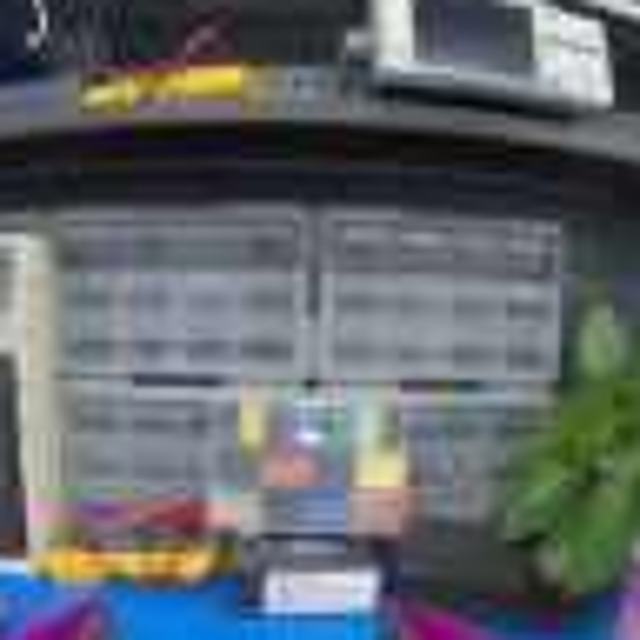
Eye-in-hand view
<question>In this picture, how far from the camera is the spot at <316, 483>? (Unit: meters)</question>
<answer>Somewhere near 0.552 meters.</answer>
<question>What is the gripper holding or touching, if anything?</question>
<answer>Nothing, as far as I can see</answer>
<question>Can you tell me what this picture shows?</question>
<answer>It's a blurry view of a workbench with a blue surface, clear-fronted compartment boxes, a box of colourful compartments, yellow devices with red leads, a screened instrument on a shelf and a leafy green plant on the right.</answer>
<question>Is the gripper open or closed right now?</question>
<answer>The gripper is open, with its two jaws spread well apart.</answer>
